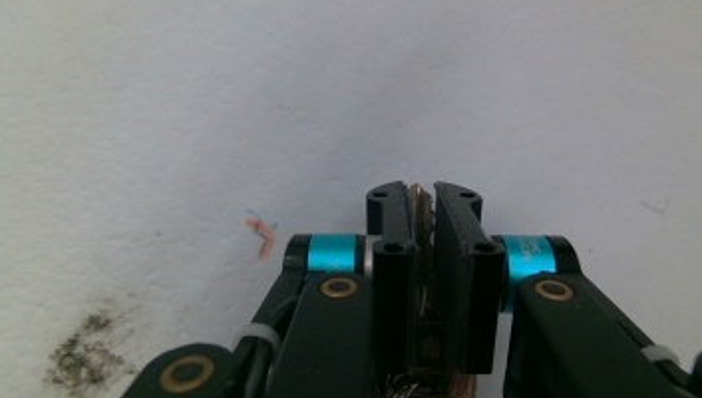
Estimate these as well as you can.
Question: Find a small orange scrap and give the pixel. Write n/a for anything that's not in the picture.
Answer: <259, 231>

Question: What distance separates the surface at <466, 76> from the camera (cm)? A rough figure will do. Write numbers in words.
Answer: twelve centimetres

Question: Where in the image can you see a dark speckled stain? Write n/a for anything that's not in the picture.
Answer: <84, 351>

